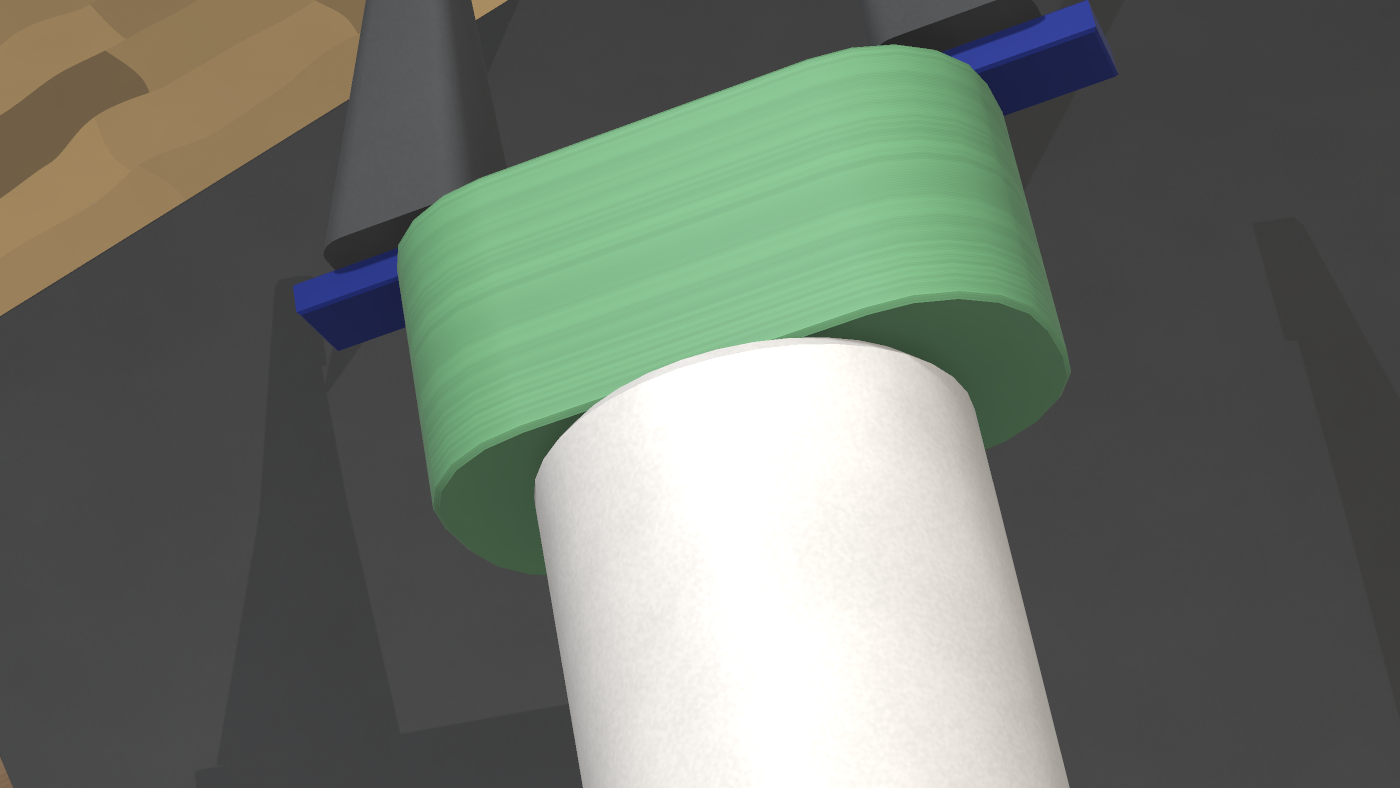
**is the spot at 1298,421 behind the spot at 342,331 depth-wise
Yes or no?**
yes

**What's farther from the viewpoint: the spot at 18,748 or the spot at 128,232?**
the spot at 128,232

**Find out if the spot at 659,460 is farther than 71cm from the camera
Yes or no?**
no

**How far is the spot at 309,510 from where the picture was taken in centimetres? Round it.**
73cm

